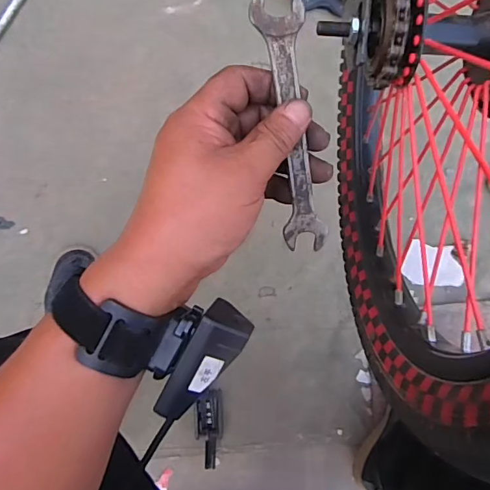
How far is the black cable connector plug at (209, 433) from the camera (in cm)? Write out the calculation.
Endpoints: (208, 389), (212, 469)
Actual size ≈ 13.2 cm
Size in the image = √((212 − 208)² + (469 − 389)²) = 80 px
Focal length ≈ 460 px
Depth = focal length × actual size ÷ size in the image = 460 × 13.2 ÷ 80 = 75.9 cm
